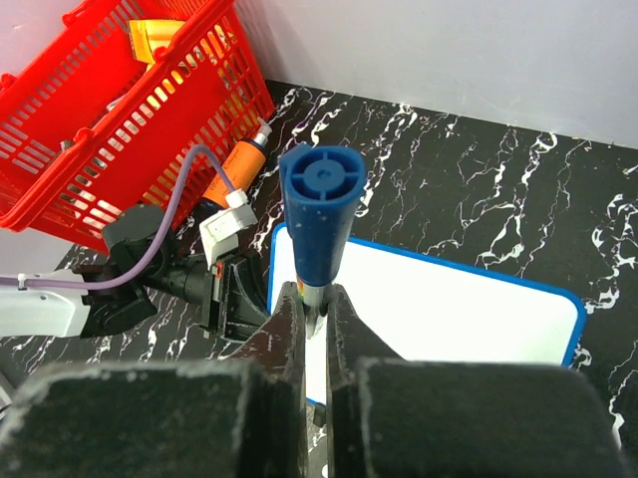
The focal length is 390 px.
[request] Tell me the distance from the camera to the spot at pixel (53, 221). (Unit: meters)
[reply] 0.509 metres.
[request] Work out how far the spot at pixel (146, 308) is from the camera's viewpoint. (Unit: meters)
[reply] 0.459 metres.
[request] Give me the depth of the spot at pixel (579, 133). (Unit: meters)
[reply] 0.516 metres.
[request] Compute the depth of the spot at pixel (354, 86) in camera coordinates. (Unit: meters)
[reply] 0.672 metres.
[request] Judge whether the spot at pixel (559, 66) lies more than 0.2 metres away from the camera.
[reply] Yes.
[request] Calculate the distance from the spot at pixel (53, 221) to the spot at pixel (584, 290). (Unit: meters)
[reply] 0.663 metres.
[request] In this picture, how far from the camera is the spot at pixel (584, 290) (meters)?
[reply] 0.441 metres.
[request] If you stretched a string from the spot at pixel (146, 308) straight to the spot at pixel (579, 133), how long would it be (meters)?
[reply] 0.598 metres.
